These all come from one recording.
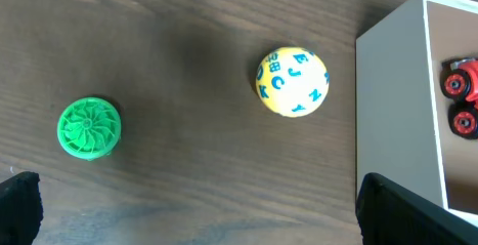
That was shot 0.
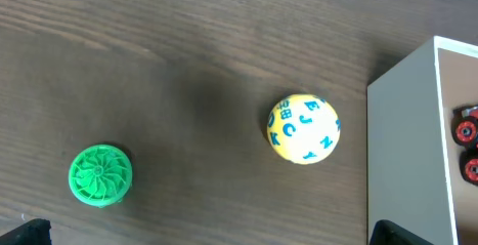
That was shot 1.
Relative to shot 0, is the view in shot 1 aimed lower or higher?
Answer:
Higher.
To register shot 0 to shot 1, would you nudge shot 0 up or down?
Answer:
Down.
